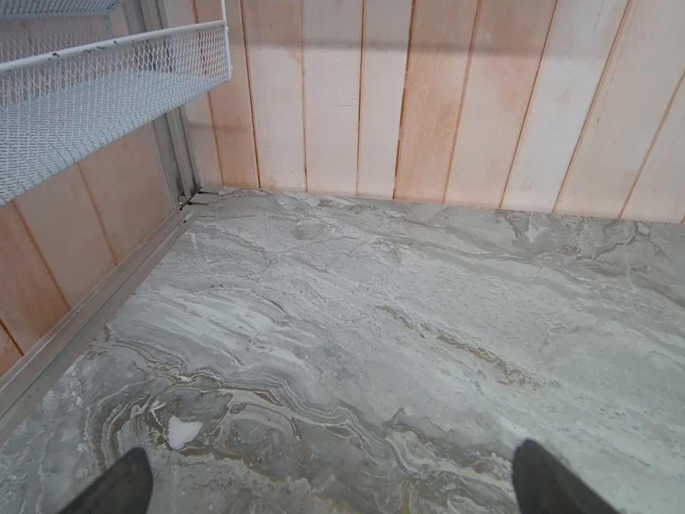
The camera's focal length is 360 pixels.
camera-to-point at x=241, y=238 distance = 39 cm
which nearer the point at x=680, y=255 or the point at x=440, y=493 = The point at x=440, y=493
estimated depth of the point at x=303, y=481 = 20 cm
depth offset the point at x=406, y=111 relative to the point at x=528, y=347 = 16 cm
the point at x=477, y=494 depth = 20 cm
